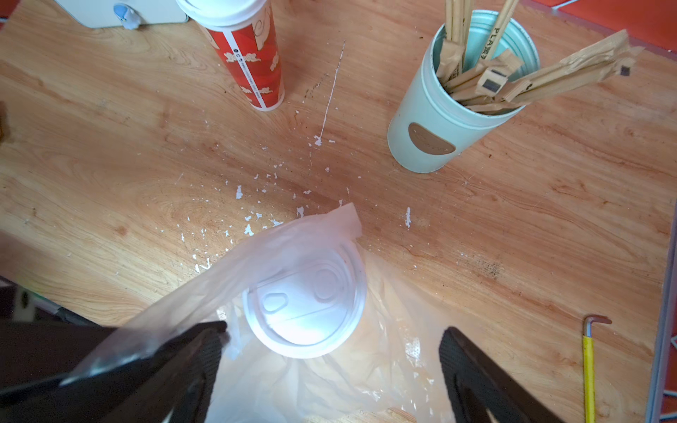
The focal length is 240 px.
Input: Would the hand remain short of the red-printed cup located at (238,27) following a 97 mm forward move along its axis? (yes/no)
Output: Yes
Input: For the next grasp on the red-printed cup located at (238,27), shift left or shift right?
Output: Left
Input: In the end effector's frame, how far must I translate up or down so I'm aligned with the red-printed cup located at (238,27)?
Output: Up by 129 mm
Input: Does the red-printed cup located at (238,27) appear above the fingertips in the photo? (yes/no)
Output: Yes
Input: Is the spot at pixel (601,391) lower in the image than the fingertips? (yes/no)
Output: Yes
